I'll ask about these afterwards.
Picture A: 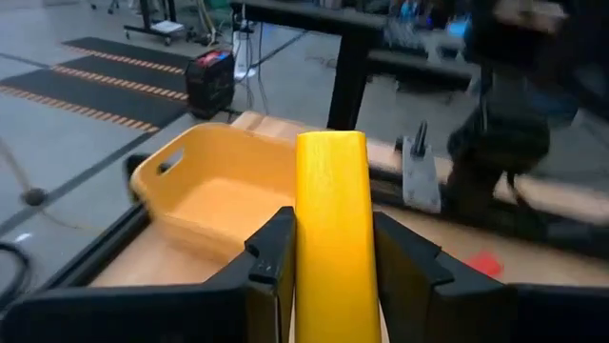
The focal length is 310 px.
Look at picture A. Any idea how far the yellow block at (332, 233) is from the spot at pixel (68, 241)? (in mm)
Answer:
1578 millimetres
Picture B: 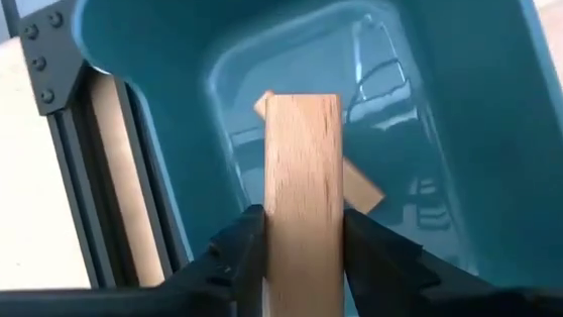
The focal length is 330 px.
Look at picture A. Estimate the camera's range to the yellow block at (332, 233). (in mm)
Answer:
98 millimetres
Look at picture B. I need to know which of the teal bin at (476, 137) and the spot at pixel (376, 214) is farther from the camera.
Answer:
The spot at pixel (376, 214)
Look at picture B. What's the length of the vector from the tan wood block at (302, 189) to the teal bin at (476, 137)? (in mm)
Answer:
97 millimetres
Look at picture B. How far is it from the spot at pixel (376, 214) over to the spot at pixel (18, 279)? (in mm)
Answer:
265 millimetres
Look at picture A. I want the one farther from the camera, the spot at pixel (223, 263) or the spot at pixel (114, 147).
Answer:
The spot at pixel (114, 147)
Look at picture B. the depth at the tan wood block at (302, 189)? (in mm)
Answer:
98 millimetres
